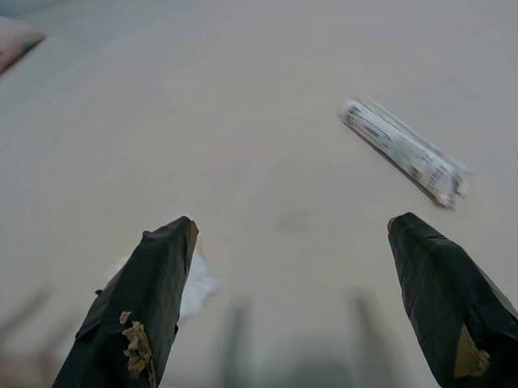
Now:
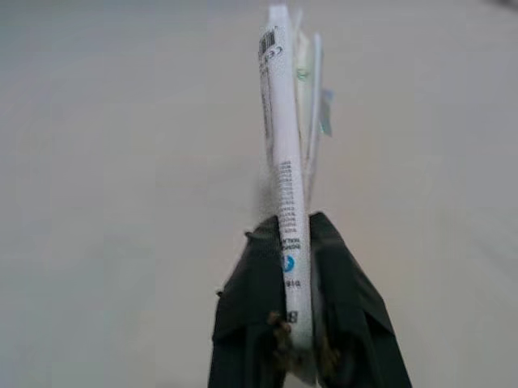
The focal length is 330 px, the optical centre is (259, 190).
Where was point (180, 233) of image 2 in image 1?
[281, 135]
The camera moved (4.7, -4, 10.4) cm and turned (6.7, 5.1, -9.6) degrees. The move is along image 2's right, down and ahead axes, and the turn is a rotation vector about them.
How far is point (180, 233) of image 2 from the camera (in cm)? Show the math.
In image 1: (281, 135)
Lens distortion: small
With the camera's turn undone = (281, 135) rotated by (-6.7, -5.1, 9.6) degrees = (257, 176)
Parallax in x = 257 - 180 = 77 px
Pixels from centre = 257 - 259 = -2 px
Depth = (focal length · move right - pixels from centre · move ahead) / parallax = (330 · 4.7 - (-2) · 10.4) / 77 = (1551 - (-20.8)) / 77 = 1571.8 / 77 = 20.4 cm
